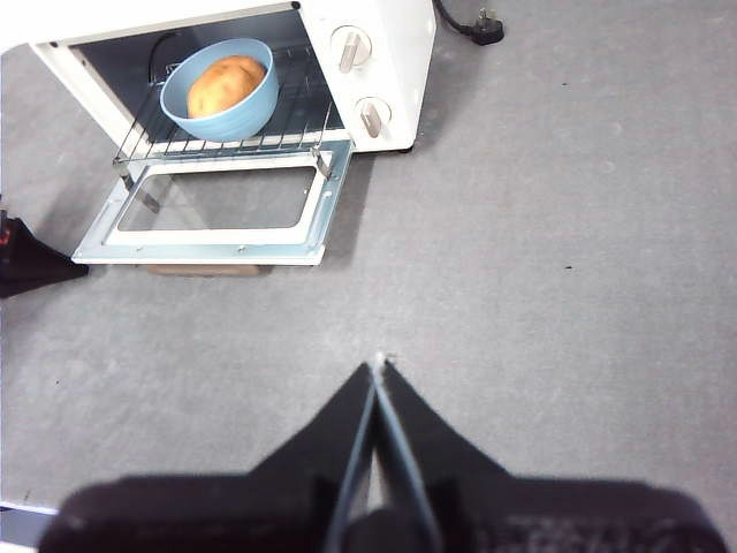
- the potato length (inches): 3.2
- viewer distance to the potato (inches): 19.8
